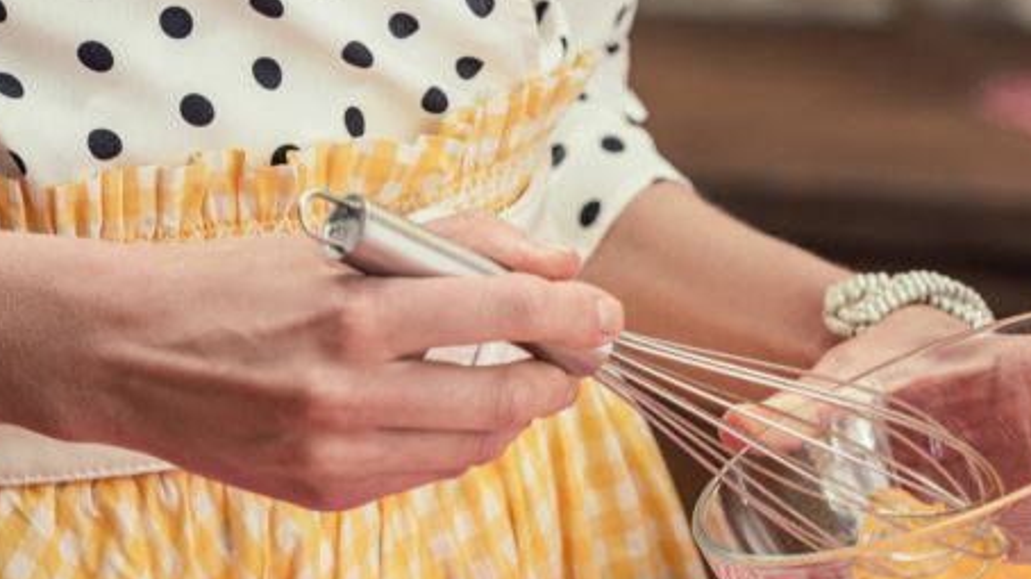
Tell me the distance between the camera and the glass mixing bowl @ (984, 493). About 1.40 metres.
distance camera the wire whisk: About 1.40 metres.
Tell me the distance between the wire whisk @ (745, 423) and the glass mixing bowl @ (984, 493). About 0.08 metres.
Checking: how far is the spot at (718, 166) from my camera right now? About 2.40 metres.
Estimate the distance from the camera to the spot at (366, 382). About 1.29 metres.
